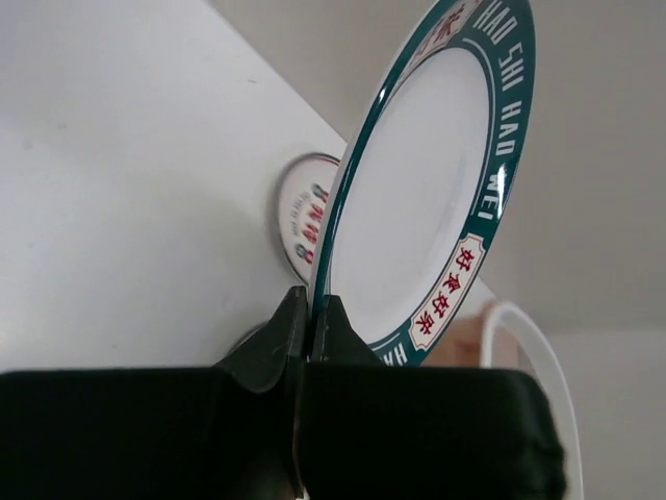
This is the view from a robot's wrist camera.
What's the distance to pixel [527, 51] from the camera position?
7.8 inches.

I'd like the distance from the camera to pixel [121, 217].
14.6 inches.

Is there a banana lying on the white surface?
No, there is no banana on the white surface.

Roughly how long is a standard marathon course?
A standard marathon is about 42.2 kilometres long, or roughly 26.2 miles.

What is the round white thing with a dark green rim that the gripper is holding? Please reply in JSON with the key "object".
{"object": "plate"}

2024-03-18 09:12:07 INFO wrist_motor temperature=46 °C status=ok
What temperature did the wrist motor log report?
The log reported a wrist motor temperature of 46 °C.

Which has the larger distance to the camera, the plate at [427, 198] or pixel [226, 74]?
Pixel [226, 74].

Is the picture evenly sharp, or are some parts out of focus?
Some parts are out of focus, with the background looking softer than the lettering nearer the camera.

